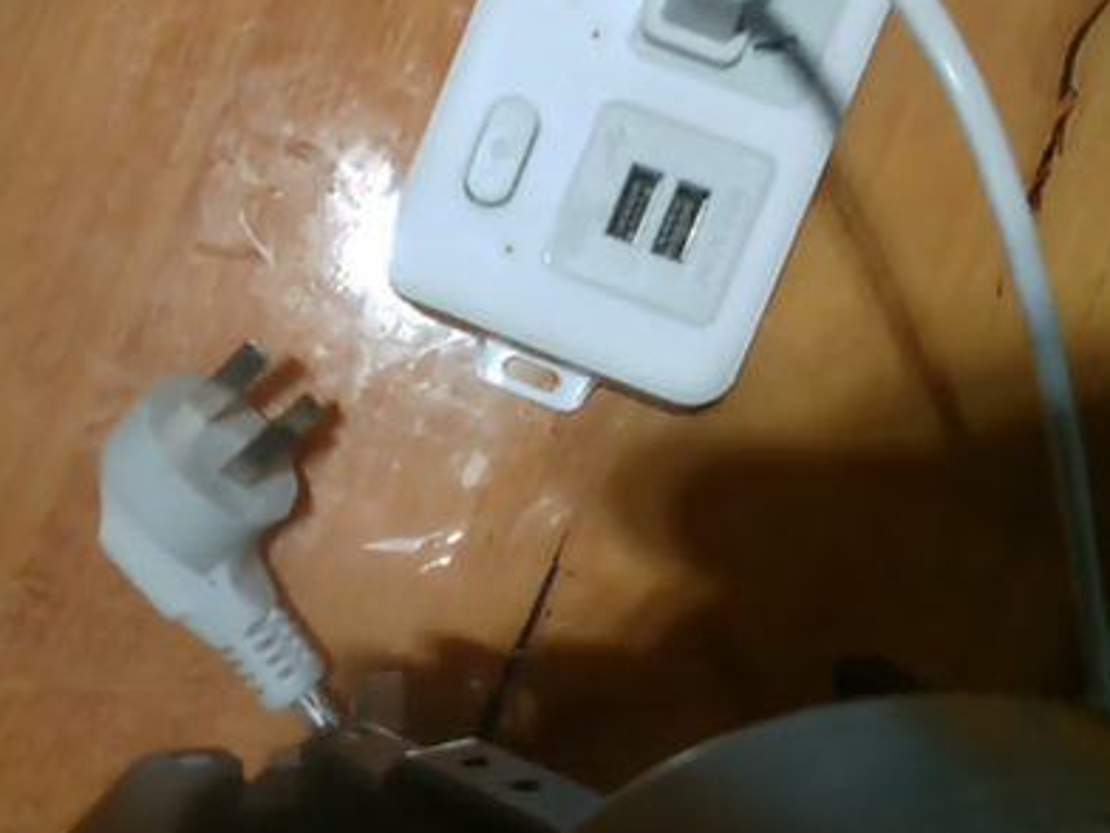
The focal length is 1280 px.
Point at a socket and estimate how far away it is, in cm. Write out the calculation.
Position in the image: (621, 157)
Edge pixels: (452, 69), (805, 208)
Span in pixels = sqrt((805 - 452)**2 + (208 - 69)**2) = 379 px
True span ~ 6.9 cm
Depth = focal length * true span / span in pixels = 1280 * 6.9 / 379 = 23.3 cm
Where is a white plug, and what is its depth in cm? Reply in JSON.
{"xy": [199, 477], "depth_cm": 23.9}
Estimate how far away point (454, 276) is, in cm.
23.7
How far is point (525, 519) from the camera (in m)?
0.27
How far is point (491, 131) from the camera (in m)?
0.23
